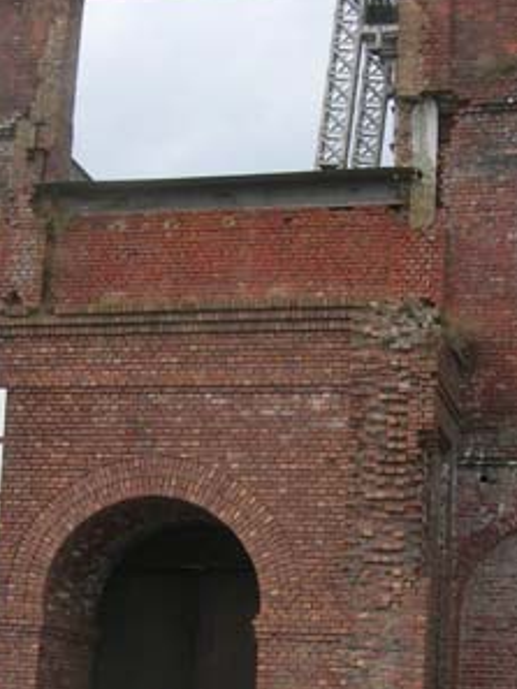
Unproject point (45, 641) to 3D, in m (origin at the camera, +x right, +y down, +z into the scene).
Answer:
(-2.18, 3.03, 15.47)

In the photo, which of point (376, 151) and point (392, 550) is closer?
point (392, 550)

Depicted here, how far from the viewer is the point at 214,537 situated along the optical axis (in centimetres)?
1778

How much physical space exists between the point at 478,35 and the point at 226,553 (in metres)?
6.80

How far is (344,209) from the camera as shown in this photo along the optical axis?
706 inches

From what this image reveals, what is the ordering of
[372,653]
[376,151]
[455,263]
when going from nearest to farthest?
[372,653], [455,263], [376,151]

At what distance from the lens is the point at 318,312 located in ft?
49.6

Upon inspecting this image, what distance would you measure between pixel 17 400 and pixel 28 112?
513 cm

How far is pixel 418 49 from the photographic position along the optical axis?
18.6 meters

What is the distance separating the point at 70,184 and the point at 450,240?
4.66m

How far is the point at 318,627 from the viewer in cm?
1441

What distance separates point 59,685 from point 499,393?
19.1ft

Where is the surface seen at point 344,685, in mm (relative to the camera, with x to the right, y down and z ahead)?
(805, 3187, 14218)

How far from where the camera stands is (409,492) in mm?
14599

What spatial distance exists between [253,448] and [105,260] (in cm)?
436

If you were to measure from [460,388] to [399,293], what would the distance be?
1.36m

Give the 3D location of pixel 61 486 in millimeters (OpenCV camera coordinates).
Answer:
(-2011, 1442, 15572)

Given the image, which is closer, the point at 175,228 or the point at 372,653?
the point at 372,653

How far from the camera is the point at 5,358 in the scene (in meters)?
16.1

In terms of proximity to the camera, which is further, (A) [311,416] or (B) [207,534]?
(B) [207,534]

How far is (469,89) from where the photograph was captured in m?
18.4

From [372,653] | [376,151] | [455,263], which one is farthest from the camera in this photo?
[376,151]

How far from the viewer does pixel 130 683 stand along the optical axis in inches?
688
